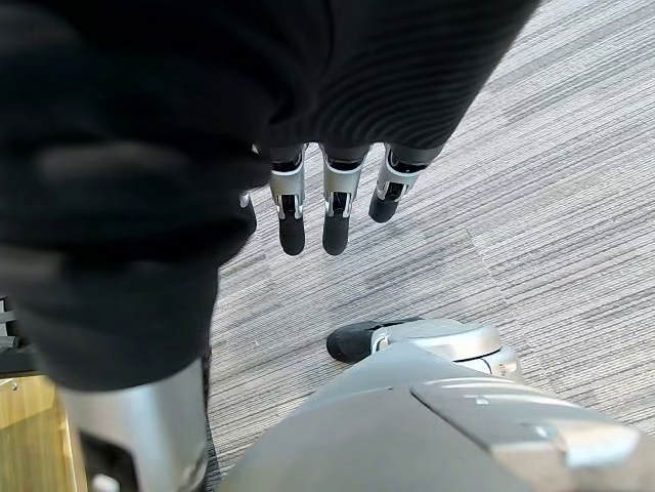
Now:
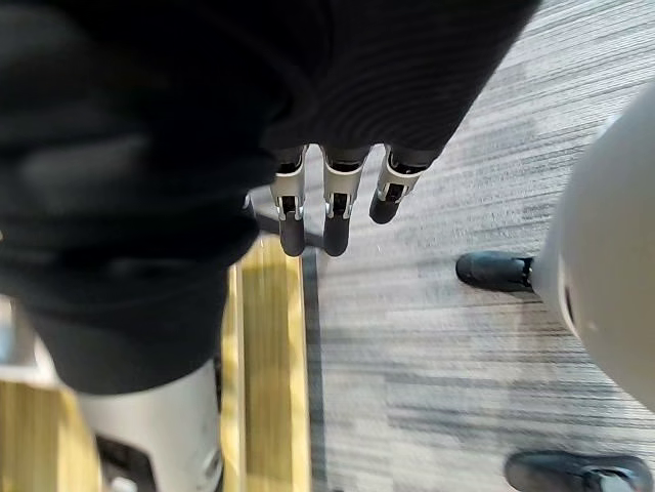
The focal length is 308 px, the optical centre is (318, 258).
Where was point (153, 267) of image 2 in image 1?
on the gripper
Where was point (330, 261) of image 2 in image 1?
[213, 367]
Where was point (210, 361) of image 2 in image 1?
on the gripper
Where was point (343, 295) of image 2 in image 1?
[231, 402]
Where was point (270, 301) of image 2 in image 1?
hidden
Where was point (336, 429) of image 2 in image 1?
out of view
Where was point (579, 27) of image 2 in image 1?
hidden
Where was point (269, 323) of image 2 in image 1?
hidden
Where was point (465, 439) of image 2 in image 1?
out of view
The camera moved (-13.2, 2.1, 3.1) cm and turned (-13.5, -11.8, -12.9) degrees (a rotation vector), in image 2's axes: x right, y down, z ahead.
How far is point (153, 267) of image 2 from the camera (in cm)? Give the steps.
Match in image 1: it moves with the camera, so can't triangulate
Depth ≈ 4.9 cm
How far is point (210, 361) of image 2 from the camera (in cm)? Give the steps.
Match in image 1: it moves with the camera, so can't triangulate
Depth ≈ 6.8 cm
